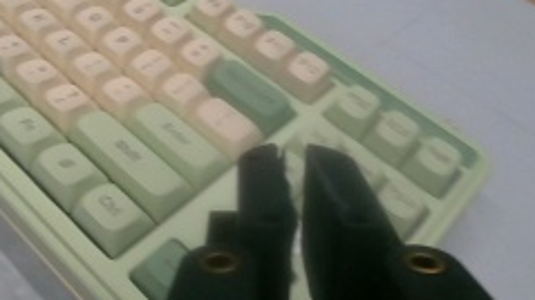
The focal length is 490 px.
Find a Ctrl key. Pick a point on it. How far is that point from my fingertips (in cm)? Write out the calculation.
Where the fingertips would meet: at (290, 200), depth ≈ 11.2 cm
Ctrl key: at (108, 216), depth ≈ 15.7 cm
Forward = object depth - fingertip depth = 15.7 - 11.2 = 4.5 cm
Right of the fingertips ≈ -5.5 cm
Down from the fingertips ≈ 0.8 cm
Total distance = √(forward² + right² + down²) = √(4.5² + (-5.5)² + 0.8²) = 7.2 cm
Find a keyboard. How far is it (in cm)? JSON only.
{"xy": [92, 77], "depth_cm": 19.4}
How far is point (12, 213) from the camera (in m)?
0.167
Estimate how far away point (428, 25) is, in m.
0.324
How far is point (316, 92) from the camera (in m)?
0.207
